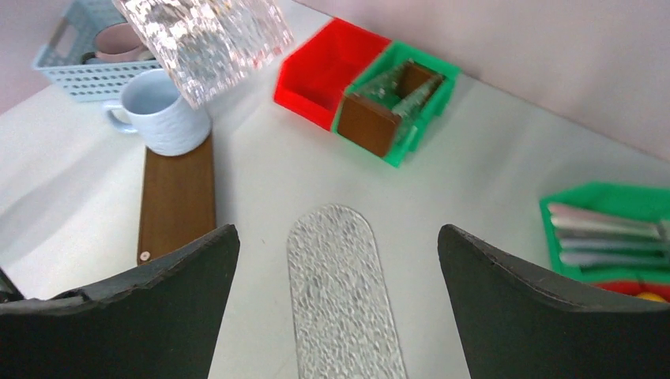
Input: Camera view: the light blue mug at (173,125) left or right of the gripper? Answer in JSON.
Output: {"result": "left"}
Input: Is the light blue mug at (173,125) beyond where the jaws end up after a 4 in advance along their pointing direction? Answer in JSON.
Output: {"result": true}
